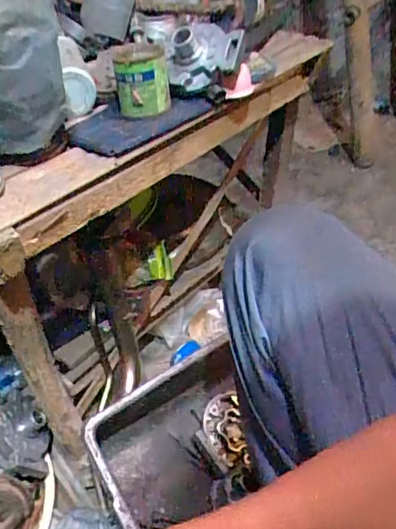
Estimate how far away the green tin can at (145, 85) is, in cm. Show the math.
Opposite edges: (141, 43), (141, 118)
True size ≈ 9.7 cm
Size in the image = 118 − 43 = 75 px
Focal length ≈ 490 px
Depth = focal length × true size / size in the image = 490 × 9.7 / 75 = 63.4 cm
